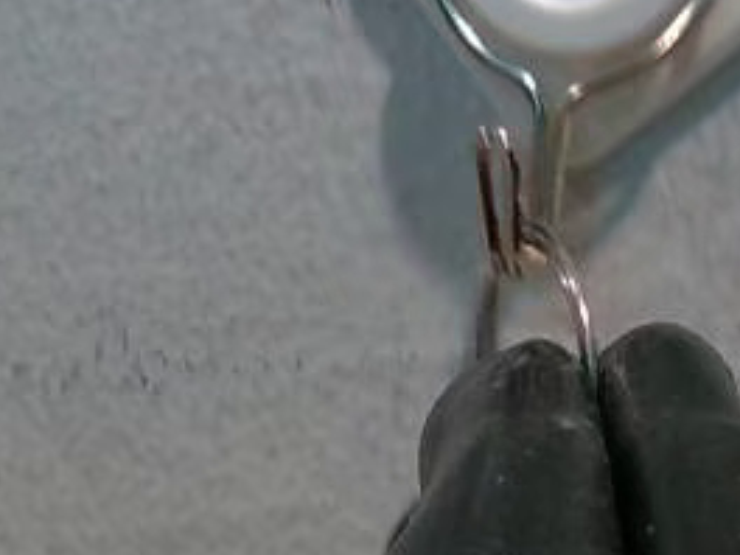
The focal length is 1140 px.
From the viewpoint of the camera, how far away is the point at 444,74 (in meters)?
0.14

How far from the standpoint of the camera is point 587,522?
6.7cm

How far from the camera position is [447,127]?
0.457 feet

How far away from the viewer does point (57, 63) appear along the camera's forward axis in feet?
0.55

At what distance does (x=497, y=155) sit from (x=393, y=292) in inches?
1.10

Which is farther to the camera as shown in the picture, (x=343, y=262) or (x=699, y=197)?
(x=343, y=262)

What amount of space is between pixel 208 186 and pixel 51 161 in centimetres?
2.7

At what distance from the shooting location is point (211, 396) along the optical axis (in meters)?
0.16

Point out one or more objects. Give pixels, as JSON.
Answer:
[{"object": "thin silver key ring", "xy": [536, 270]}]

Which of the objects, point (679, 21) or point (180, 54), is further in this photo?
point (180, 54)

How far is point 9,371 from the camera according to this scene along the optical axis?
0.18 meters

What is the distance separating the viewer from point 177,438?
168 mm

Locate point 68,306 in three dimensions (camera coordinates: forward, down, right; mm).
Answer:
(174, 5, -44)

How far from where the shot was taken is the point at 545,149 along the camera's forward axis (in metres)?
0.12

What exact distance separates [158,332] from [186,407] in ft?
0.04

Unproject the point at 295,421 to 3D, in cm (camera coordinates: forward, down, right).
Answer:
(15.8, 2.0, -1.0)

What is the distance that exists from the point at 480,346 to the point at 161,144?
0.05 meters
